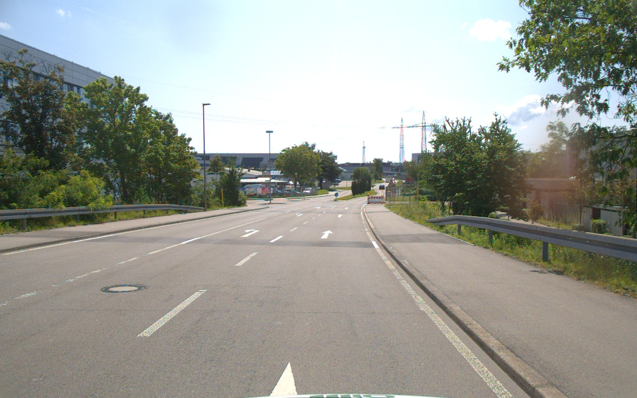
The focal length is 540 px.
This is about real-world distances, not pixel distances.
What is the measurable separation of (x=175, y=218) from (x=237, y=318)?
84.3 feet

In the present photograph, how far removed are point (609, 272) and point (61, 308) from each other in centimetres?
847

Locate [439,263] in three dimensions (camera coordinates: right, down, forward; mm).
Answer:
(2462, 1362, 11383)

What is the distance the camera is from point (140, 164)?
34.1 metres

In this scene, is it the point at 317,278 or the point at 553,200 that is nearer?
the point at 317,278

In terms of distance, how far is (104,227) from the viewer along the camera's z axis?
2195 cm

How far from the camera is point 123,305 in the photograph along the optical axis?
7.25 metres

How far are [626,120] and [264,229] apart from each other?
14.5 m

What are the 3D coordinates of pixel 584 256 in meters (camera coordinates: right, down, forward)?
(5.20, 1.16, 10.69)

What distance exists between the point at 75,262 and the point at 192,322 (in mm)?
6580

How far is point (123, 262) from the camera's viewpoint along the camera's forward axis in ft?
38.9

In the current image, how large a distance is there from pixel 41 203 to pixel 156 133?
1634cm

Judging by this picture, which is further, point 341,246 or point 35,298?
point 341,246

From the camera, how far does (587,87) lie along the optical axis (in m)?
14.8

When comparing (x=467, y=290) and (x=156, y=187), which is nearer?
(x=467, y=290)

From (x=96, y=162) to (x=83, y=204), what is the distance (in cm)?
845

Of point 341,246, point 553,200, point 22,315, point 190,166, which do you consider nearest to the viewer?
point 22,315

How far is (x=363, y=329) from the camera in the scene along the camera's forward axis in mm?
6140

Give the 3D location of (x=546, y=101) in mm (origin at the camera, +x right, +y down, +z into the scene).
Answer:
(5526, -2215, 13257)

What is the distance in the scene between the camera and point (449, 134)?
124ft

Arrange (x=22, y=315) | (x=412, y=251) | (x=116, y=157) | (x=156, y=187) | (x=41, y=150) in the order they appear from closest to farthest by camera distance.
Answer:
(x=22, y=315)
(x=412, y=251)
(x=41, y=150)
(x=116, y=157)
(x=156, y=187)

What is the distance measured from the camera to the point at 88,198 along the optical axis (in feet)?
80.6

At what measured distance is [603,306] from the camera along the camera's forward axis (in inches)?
263
